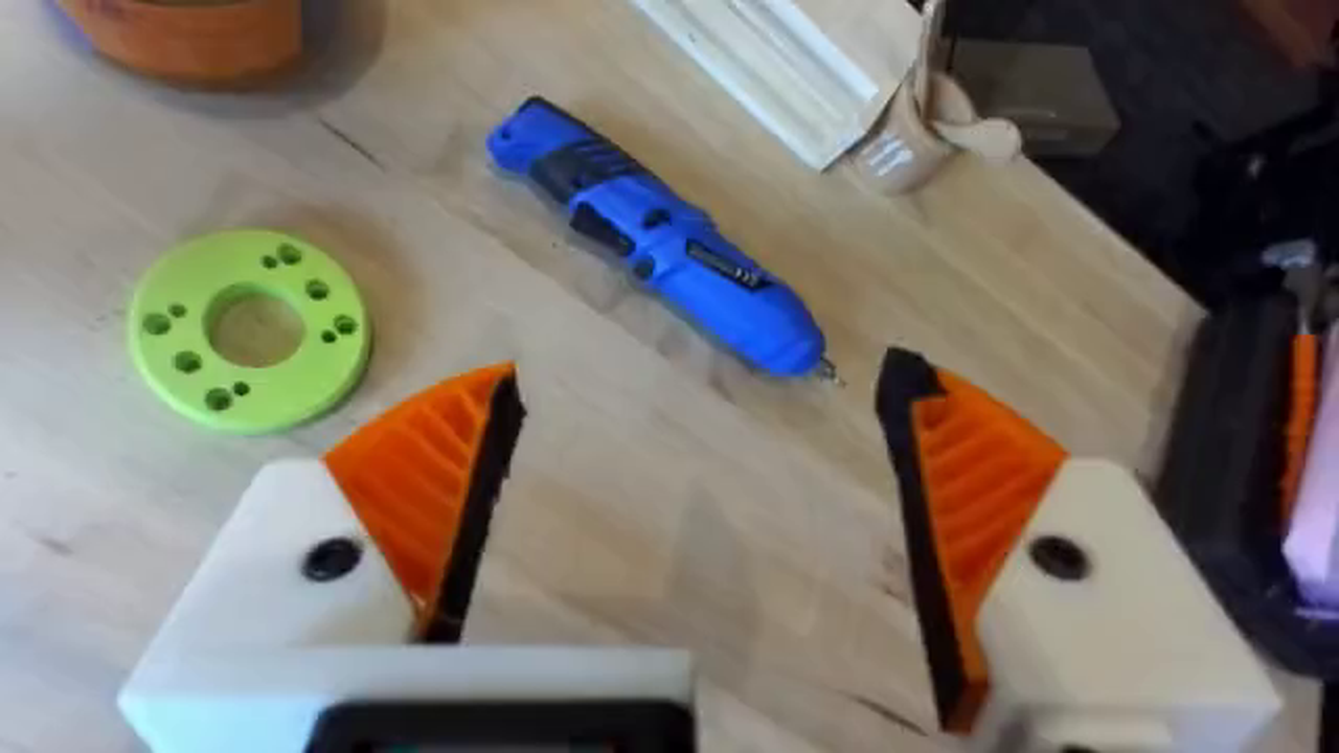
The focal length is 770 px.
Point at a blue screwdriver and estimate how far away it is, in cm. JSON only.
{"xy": [653, 239], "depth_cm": 39.6}
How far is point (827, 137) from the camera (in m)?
0.48
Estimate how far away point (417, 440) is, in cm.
14.7
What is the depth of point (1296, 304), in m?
0.59
